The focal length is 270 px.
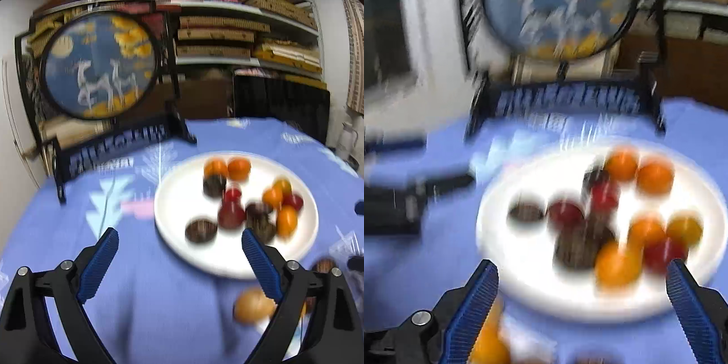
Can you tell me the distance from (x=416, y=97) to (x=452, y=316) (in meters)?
1.439

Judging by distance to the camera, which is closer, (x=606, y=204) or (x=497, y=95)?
(x=606, y=204)

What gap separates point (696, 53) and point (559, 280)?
3.666 ft

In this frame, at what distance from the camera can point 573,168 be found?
362 mm

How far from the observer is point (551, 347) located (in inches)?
7.17

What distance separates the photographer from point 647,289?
0.201 meters

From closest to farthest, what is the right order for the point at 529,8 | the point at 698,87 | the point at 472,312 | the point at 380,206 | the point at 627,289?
the point at 472,312 → the point at 380,206 → the point at 627,289 → the point at 529,8 → the point at 698,87

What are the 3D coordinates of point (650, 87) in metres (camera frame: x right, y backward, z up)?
(0.195, -0.473, 0.182)

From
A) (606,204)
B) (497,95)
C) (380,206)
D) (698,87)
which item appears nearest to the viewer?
(380,206)

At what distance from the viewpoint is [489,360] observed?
0.153 meters

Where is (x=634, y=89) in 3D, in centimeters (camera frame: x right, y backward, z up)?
(17.1, -50.1, 18.6)

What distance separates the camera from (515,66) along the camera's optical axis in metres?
1.531

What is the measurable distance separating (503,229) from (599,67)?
1116mm

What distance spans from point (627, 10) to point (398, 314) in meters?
0.561

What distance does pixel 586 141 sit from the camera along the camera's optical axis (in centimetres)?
46.3

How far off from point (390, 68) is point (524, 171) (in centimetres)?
130.0

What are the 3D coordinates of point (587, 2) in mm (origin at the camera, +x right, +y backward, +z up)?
(65, -420, 330)

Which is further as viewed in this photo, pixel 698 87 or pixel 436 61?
pixel 436 61

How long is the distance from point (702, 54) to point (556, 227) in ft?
3.509

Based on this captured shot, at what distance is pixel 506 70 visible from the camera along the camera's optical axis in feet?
5.194

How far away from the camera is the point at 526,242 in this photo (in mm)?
271

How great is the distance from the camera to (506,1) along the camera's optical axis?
44.2cm

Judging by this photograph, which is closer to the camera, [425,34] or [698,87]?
[698,87]
